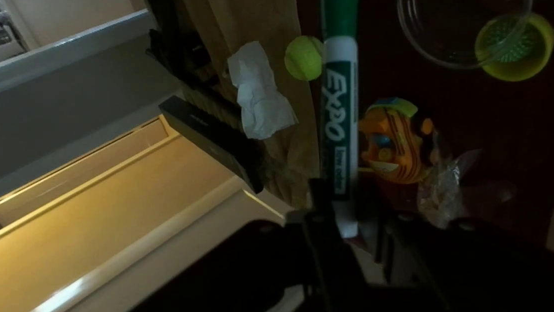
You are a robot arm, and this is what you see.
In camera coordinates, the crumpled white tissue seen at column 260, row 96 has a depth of 67.2 cm.
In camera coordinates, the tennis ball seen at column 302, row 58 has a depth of 50.9 cm.
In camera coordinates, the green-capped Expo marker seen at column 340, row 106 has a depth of 15.8 cm.
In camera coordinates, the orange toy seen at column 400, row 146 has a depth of 46.2 cm.
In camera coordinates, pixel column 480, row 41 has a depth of 34.0 cm.
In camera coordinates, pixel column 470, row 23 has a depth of 36.7 cm.
